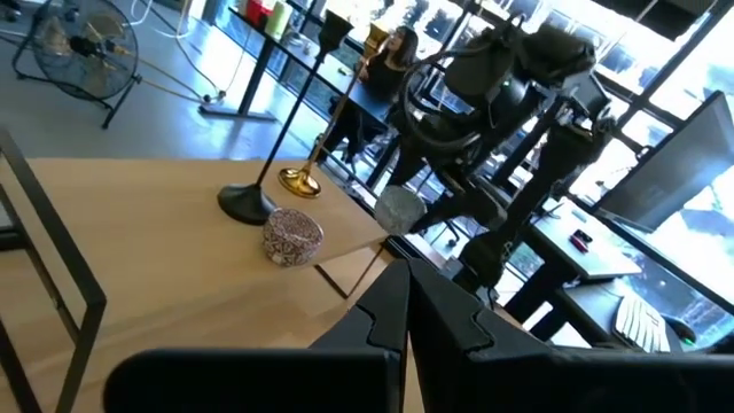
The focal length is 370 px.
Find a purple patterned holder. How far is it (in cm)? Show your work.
Pixel: (291, 230)
Edges: (265, 226), (316, 251)
Apparent span = √((316 - 265)² + (251 - 226)²) = 57 px
True span ≈ 5.7 cm
Depth = focal length · true span / apparent span = 370 · 5.7 / 57 = 37.0 cm
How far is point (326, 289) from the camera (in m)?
0.64
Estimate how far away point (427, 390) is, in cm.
8.2
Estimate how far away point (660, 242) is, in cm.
308.9
